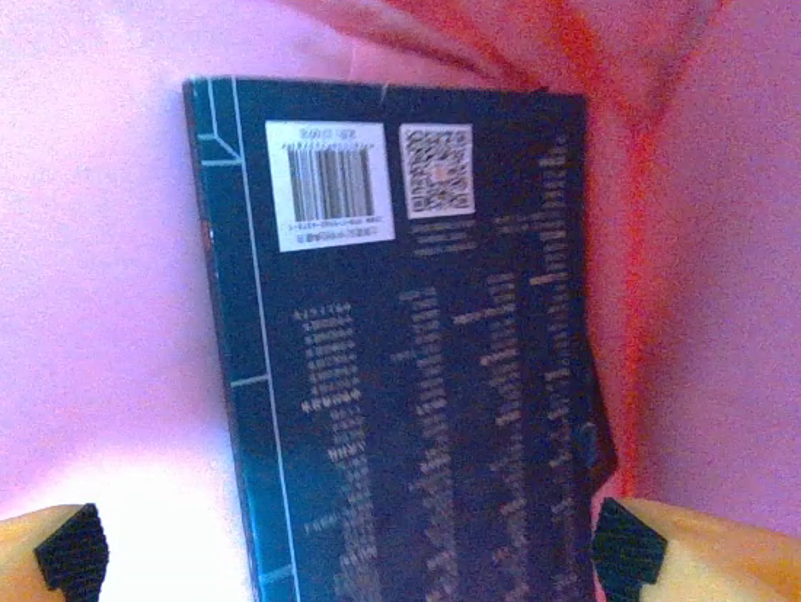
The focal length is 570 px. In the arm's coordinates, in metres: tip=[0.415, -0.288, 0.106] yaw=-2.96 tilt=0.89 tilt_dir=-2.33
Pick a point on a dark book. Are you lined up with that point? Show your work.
Dark book: pixel (423, 408)
Spot straight below the gripper: (144, 459)
Offset right in the image ≈ 0.067 m
Offset up in the image ≈ 0.009 m
Image right, in the arm's axes = (cos(yaw), sin(yaw)) = (cos(-2.96), sin(-2.96)) = (-0.984, -0.181)
Image up, in the arm's axes = (-sin(yaw), cos(yaw)) = (0.181, -0.984)
Move = offset right * image right + offset up * image up = 0.067 * (-0.984, -0.181) + 0.009 * (0.181, -0.984) = (-0.064, -0.021) m
Goal = tip + move = (0.415, -0.288) + (-0.064, -0.021) = (0.351, -0.309) m
Distance to move = sqrt((-0.064)^2 + (-0.021)^2) = 0.067 m
Lined up (within 0.02 m)? 0.067 >= 0.02, so no
